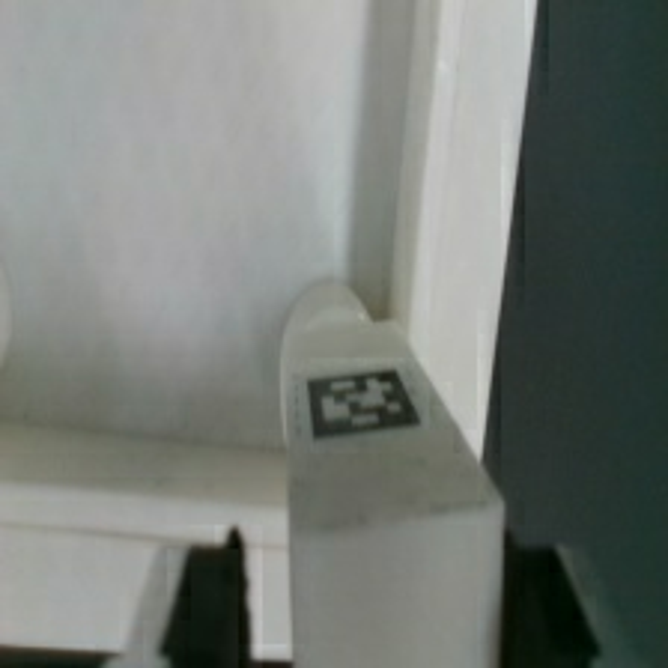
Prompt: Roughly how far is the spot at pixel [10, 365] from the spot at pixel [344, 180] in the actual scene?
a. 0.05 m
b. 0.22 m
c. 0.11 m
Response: c. 0.11 m

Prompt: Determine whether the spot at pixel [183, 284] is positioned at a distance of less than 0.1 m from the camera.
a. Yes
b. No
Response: b. No

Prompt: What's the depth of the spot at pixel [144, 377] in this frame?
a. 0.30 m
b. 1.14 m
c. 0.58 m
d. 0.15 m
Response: d. 0.15 m

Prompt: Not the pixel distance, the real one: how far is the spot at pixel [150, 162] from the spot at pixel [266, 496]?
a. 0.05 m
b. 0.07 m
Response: b. 0.07 m

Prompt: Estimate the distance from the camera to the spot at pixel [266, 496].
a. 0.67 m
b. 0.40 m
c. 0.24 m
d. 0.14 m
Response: d. 0.14 m

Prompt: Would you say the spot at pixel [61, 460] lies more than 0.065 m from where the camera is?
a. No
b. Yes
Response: b. Yes

